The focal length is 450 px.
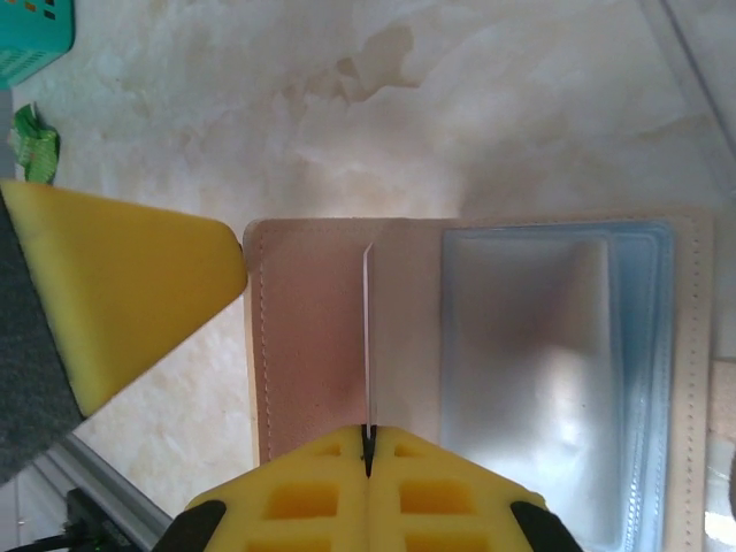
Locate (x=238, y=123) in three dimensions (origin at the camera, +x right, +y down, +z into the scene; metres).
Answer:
(-0.070, -0.085, 0.243)

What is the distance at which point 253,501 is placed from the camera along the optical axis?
6.4 cm

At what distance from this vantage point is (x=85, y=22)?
0.36m

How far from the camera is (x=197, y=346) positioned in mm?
284

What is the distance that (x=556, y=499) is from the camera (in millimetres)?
144

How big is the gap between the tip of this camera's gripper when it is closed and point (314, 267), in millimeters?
47

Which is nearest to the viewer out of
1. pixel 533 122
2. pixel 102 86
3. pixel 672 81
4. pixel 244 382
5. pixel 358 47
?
pixel 672 81

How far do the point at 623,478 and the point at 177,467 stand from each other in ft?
0.93

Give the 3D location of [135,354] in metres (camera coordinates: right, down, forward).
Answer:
(-0.037, 0.012, 0.072)

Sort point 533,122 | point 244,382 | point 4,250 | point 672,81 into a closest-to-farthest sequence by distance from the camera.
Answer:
point 4,250, point 672,81, point 533,122, point 244,382

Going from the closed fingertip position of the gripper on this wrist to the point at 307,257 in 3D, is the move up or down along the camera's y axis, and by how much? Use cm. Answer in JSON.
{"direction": "up", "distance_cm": 4.1}

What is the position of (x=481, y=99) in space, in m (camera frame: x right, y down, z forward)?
(0.039, -0.063, 0.157)

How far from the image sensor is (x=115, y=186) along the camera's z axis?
344mm

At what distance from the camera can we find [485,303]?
153mm

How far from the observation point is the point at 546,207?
14.5 cm

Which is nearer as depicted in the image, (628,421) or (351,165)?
(628,421)

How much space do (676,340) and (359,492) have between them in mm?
106

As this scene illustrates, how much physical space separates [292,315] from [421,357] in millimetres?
58

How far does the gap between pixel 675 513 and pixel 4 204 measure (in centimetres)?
17.1

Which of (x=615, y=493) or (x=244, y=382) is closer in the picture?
(x=615, y=493)

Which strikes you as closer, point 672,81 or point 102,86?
point 672,81

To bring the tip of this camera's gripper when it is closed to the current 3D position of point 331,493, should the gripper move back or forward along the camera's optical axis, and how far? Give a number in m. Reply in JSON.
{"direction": "back", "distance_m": 0.023}

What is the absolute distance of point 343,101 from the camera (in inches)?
7.71

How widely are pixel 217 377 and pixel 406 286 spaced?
0.17 m

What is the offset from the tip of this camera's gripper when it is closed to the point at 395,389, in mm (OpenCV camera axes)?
(8, -1, 50)

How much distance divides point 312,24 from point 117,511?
0.40 metres

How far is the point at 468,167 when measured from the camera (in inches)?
6.35
